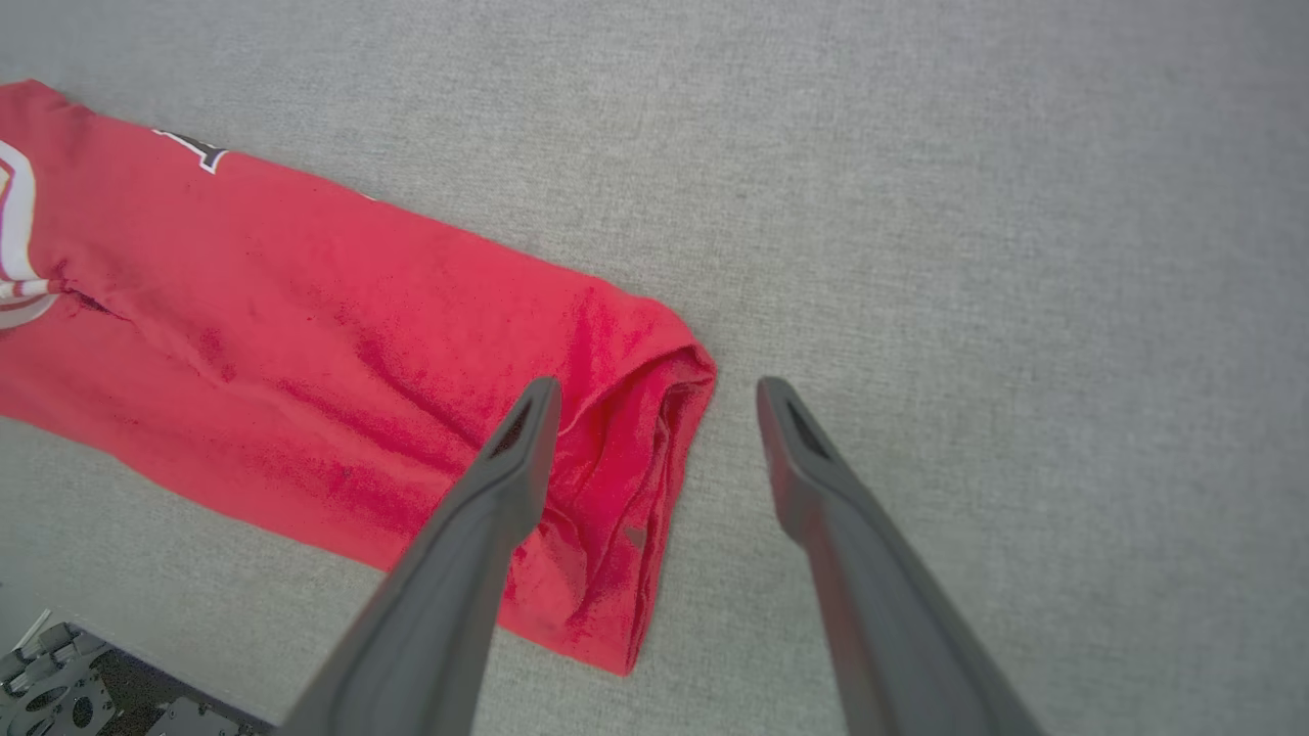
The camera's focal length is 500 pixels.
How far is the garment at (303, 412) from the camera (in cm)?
19.7
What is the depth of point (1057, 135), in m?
0.178
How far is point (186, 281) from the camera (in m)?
0.210
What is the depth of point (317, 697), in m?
0.051
